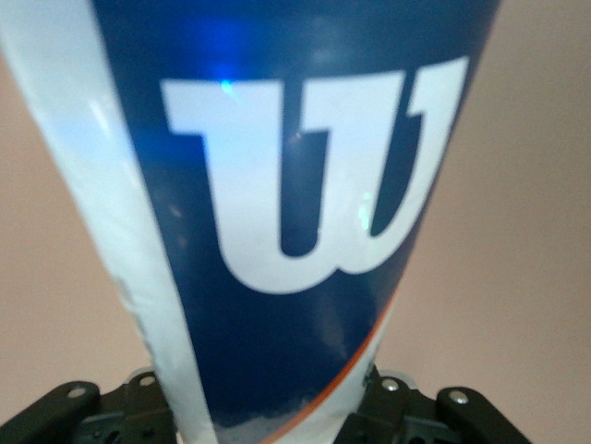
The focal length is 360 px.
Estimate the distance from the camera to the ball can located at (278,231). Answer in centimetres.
7.7 cm.

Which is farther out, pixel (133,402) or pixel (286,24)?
Pixel (133,402).

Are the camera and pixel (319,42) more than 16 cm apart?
No.

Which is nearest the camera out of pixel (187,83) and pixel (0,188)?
Pixel (187,83).

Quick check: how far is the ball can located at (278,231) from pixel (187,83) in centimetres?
3.4 cm.

